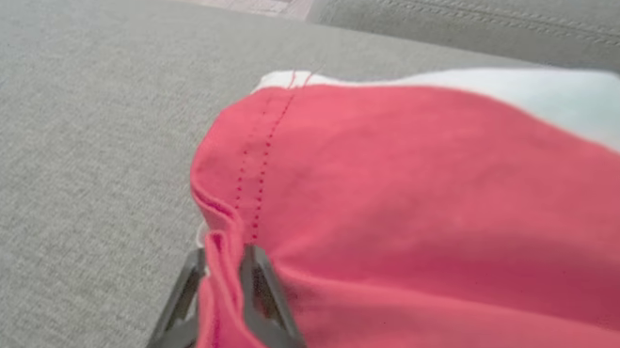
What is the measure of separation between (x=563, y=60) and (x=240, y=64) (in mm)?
263

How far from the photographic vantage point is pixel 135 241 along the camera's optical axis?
14.6 cm

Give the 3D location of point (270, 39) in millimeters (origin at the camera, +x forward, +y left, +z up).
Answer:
(267, 23, 75)

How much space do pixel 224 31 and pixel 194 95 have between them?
0.08 meters

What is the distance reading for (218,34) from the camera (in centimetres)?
26.8

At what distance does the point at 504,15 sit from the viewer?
15.53 inches

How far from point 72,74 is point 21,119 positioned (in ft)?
0.14

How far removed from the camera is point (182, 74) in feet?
0.75

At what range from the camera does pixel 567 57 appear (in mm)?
384

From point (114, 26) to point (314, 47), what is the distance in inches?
4.72

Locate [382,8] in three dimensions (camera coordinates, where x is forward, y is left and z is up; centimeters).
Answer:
(41.8, -5.7, 13.6)

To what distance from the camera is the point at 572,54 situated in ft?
1.26

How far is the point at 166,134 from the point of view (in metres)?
0.19

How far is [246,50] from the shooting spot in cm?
25.2

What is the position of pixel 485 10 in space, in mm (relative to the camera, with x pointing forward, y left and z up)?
(398, -131, 123)

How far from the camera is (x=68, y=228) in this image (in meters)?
0.15
